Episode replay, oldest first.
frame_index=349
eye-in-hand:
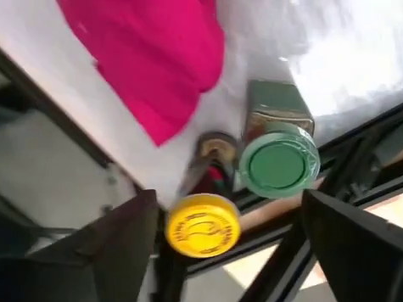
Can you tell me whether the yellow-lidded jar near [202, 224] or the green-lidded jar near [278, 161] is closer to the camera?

the green-lidded jar

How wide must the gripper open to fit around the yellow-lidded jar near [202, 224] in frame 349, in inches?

2.0 in

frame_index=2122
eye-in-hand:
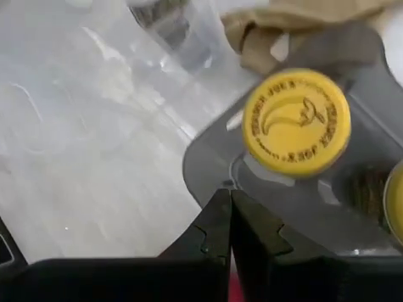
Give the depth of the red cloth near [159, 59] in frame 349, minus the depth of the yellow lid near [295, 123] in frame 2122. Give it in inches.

2.3 in

